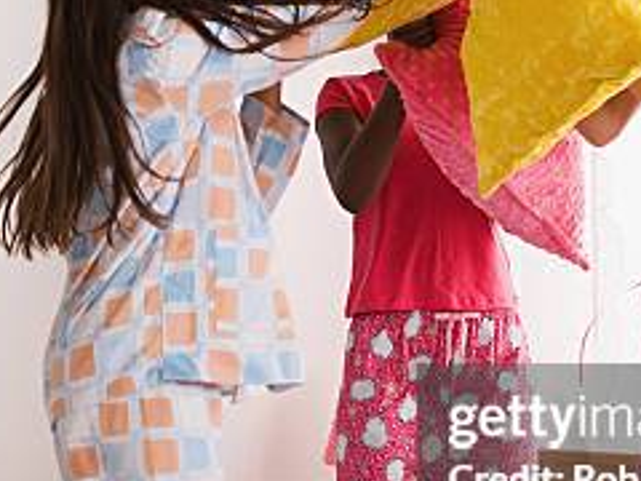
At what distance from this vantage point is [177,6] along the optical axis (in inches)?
64.7

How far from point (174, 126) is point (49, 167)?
149 millimetres

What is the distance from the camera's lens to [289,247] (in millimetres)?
3431

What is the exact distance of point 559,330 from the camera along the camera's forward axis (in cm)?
325

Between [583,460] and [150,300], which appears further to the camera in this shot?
[583,460]

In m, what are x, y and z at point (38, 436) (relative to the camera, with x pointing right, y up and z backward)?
(-0.66, -0.46, -3.44)

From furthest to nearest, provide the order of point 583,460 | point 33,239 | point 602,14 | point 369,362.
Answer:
1. point 583,460
2. point 369,362
3. point 33,239
4. point 602,14

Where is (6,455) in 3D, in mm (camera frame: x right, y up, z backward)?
(-724, -496, -3394)

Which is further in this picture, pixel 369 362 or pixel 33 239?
pixel 369 362

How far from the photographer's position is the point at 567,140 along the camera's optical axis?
81.5 inches

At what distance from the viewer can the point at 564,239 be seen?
6.90 feet

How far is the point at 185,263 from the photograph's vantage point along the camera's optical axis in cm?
164

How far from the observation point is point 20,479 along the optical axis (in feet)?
11.2

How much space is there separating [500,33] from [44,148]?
1.74 feet

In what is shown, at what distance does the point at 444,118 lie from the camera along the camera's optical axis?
196 cm

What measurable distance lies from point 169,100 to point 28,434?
195cm

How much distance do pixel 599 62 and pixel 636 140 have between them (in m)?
1.74

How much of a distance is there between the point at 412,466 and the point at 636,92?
0.77 metres

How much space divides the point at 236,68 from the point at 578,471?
5.50ft

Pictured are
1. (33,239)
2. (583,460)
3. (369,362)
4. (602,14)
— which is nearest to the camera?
(602,14)

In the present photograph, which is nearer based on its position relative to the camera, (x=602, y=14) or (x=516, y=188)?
(x=602, y=14)

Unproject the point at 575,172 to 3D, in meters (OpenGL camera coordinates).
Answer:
(0.36, 0.10, -2.10)

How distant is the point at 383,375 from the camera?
2170 millimetres
